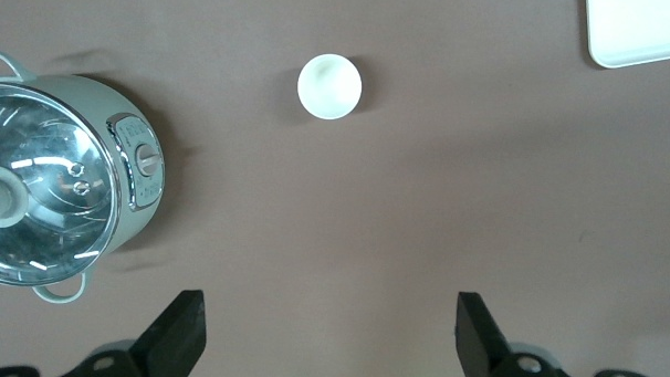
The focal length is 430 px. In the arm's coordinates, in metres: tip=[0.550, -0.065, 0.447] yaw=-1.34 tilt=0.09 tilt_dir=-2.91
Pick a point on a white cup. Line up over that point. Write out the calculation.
White cup: at (330, 81)
Spot straight below the gripper: (350, 141)
Offset right in the image ≈ -0.024 m
Offset up in the image ≈ 0.086 m
Image right, in the arm's axes = (cos(yaw), sin(yaw)) = (cos(-1.34), sin(-1.34)) = (0.229, -0.973)
Image up, in the arm's axes = (-sin(yaw), cos(yaw)) = (0.973, 0.229)
Move = offset right · image right + offset up · image up = -0.024 · (0.229, -0.973) + 0.086 · (0.973, 0.229) = (0.078, 0.043) m
Goal = tip + move = (0.550, -0.065) + (0.078, 0.043) = (0.628, -0.022) m
Length of the move = √(0.078² + 0.043²) = 0.089 m
Lined up already (within 0.02 m)? 0.089 ≥ 0.02, so no
